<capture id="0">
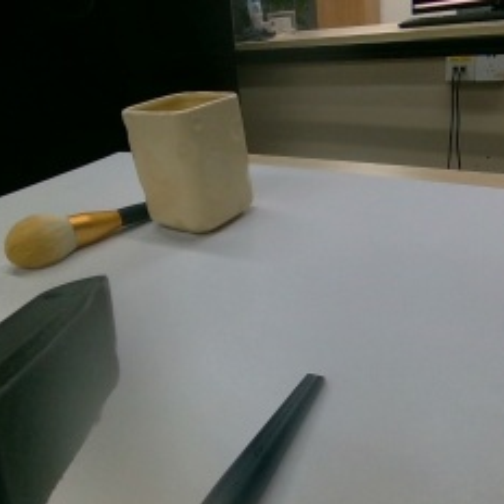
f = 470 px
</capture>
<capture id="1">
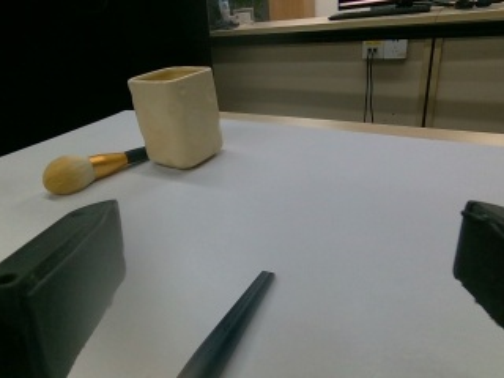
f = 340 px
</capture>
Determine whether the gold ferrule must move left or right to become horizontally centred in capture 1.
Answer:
right
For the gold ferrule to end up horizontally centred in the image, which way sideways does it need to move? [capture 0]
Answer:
right
